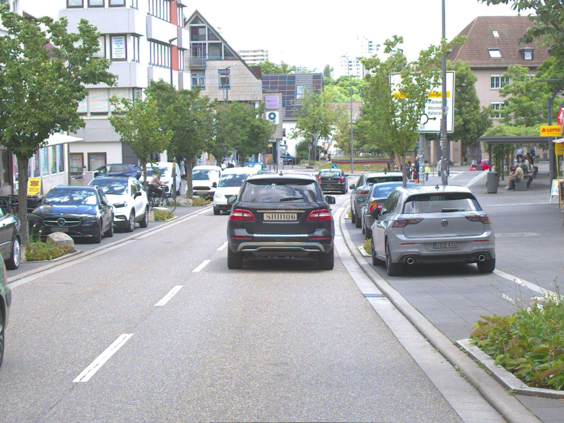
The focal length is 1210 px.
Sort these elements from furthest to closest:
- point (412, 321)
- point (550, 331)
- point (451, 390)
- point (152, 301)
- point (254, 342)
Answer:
point (152, 301), point (412, 321), point (254, 342), point (550, 331), point (451, 390)

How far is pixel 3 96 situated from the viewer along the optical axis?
85.4 feet

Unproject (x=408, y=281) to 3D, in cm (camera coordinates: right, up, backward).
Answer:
(195, -108, -1869)

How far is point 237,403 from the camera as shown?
8.46 metres

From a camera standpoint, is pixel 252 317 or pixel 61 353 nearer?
pixel 61 353

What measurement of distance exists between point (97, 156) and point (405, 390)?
70.8 metres

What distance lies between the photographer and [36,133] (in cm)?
2568

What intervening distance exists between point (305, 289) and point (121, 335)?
5850 mm

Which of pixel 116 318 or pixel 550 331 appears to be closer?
pixel 550 331

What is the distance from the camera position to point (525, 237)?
95.3 feet

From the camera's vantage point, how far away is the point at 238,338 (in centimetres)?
1206

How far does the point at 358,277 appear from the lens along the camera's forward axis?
65.4 feet

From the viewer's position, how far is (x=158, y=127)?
43276mm

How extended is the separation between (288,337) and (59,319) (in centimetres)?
339

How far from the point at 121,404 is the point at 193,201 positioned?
149ft

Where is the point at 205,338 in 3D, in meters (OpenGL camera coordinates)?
(-0.77, -1.26, -12.08)

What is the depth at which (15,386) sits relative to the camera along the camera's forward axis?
30.3ft

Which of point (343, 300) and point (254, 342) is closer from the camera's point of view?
point (254, 342)

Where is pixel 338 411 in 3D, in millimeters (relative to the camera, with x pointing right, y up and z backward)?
(382, -1341, -8165)

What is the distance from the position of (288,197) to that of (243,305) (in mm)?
5674

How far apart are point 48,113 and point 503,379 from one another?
1780 centimetres

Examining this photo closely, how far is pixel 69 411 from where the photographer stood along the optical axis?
811cm

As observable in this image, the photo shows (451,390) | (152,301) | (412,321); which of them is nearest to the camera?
(451,390)
